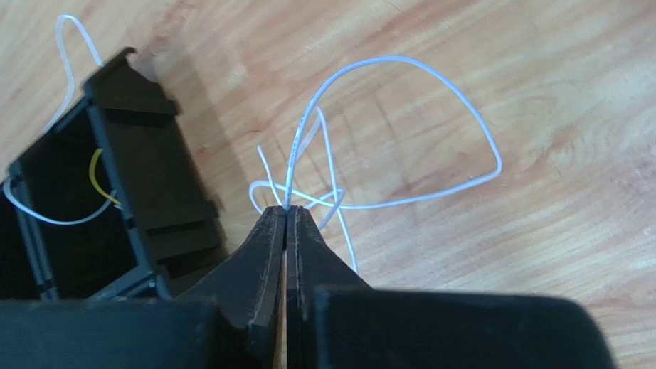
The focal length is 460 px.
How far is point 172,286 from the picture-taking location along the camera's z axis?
280mm

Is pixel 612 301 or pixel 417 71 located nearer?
pixel 612 301

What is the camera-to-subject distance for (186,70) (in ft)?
1.162

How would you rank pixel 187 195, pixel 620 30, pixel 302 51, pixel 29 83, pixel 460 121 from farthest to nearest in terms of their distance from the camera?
pixel 29 83 → pixel 187 195 → pixel 302 51 → pixel 460 121 → pixel 620 30

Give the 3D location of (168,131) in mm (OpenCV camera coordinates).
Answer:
(-126, -42, 350)

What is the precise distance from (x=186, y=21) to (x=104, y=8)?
107 millimetres

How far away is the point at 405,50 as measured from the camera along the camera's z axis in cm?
27.4

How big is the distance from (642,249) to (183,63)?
0.318 metres

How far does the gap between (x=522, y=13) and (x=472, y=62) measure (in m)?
0.034

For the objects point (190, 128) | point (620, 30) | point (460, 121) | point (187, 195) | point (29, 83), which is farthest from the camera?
point (29, 83)

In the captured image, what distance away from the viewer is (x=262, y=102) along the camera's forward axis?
32.3cm

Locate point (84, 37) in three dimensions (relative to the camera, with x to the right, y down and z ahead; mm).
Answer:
(-234, -141, 411)

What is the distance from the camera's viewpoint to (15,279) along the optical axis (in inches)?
16.25

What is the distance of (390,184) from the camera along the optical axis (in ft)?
0.941

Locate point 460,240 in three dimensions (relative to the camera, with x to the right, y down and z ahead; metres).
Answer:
(0.075, 0.032, 0.271)

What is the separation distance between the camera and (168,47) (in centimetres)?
36.1

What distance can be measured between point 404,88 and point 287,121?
0.085 m

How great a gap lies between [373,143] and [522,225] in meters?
0.095

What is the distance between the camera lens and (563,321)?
3.5 centimetres

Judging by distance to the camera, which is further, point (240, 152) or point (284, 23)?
point (240, 152)

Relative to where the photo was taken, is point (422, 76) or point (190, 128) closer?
point (422, 76)

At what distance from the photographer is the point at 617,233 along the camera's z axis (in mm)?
236
